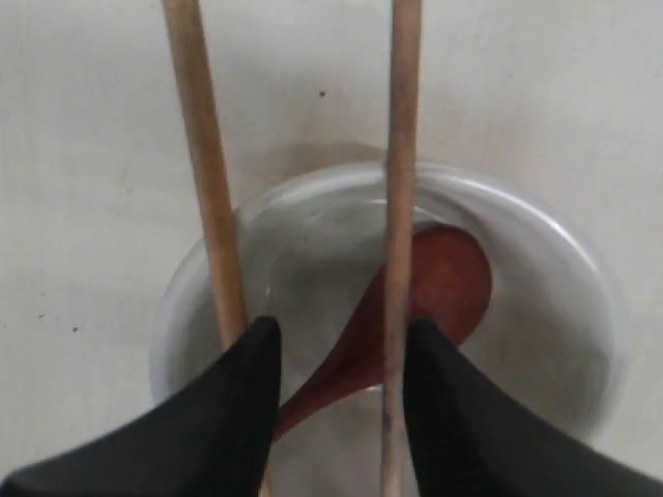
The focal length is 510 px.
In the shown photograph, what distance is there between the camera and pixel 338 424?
18.6 centimetres

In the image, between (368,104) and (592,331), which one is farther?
(368,104)

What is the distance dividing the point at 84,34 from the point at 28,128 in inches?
1.41

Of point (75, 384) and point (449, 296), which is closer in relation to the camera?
point (449, 296)

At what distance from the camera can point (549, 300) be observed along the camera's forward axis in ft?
0.50

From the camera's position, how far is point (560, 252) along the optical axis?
12.8 centimetres

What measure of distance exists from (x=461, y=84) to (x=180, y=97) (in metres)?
0.09

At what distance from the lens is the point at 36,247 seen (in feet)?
0.58

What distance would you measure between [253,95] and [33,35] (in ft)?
0.21

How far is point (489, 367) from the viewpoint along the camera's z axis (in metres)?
0.18

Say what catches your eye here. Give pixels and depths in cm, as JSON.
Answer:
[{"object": "dark red-brown wooden spoon", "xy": [448, 280], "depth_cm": 15.1}]

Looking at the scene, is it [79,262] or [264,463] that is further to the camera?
[79,262]

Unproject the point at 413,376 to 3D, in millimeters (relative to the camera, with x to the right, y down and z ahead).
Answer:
(18, 31, 109)

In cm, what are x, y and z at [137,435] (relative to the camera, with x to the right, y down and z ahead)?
(-2.7, 2.8, 7.1)

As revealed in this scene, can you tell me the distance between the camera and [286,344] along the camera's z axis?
0.19 meters

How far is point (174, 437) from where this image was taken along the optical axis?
0.230 ft

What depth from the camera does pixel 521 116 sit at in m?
0.17

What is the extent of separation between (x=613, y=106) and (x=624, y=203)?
0.114 feet
